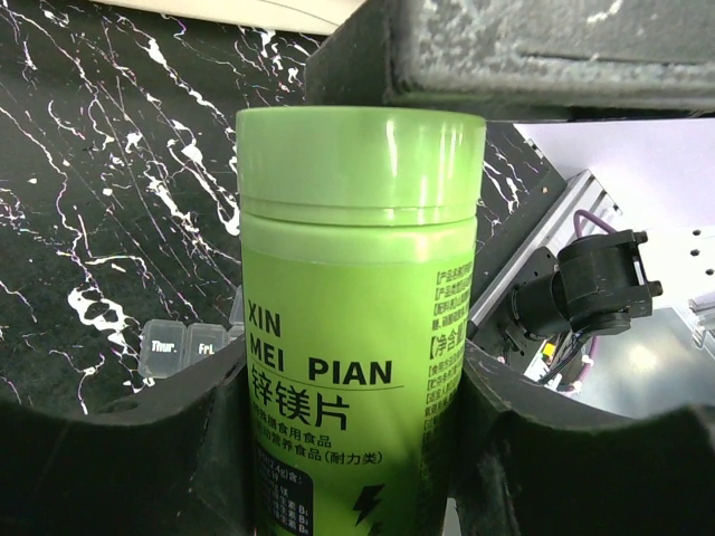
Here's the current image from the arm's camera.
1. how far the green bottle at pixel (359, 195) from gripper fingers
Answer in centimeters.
8.7
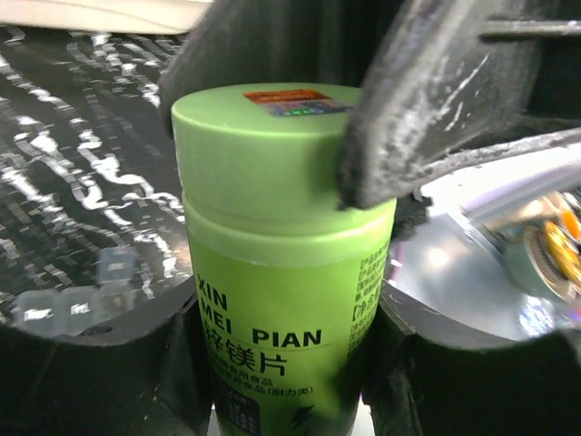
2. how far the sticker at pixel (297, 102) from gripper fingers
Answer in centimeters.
8.3
